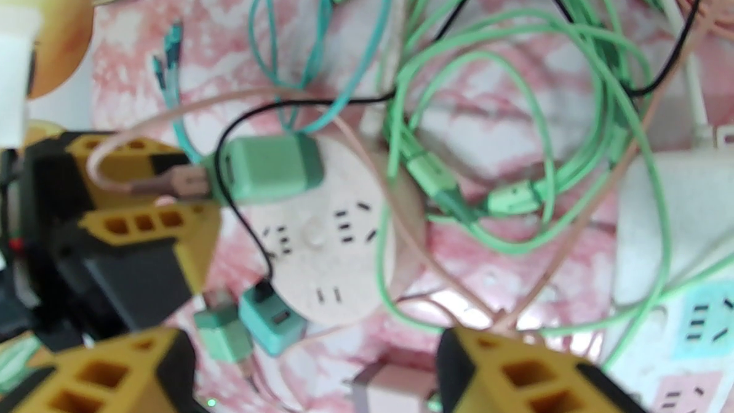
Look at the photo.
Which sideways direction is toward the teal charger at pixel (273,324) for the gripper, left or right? left
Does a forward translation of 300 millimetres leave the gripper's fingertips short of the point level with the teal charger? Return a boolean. false
